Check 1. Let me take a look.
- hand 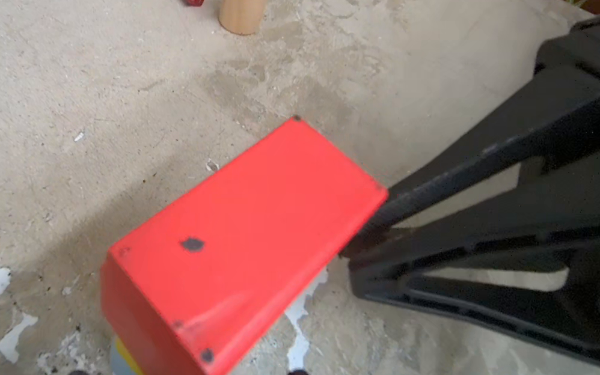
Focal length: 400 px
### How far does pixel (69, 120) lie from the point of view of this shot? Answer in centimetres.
18.6 cm

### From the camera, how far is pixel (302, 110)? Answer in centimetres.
25.4 cm

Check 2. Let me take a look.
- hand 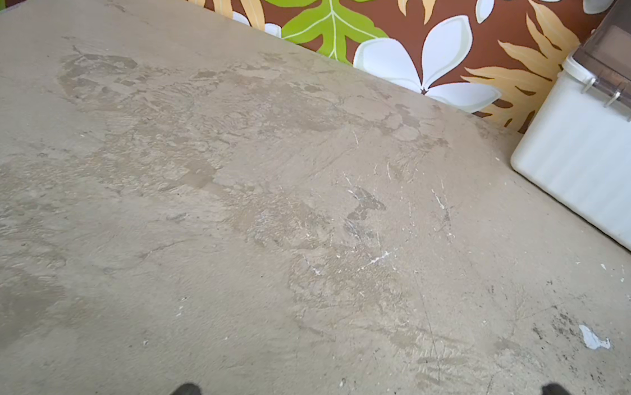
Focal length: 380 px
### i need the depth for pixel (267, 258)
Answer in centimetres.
27.2 cm

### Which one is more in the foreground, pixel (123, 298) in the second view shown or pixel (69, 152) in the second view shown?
pixel (123, 298) in the second view shown

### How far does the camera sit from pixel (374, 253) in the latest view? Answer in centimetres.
29.9 cm

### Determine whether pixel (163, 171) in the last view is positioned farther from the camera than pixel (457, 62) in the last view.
no

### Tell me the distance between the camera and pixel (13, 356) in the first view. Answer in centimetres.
12.4 cm

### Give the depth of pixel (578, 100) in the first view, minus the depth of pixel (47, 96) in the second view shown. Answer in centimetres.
-19.2 cm

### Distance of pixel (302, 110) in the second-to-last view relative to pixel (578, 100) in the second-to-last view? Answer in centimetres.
14.2 cm

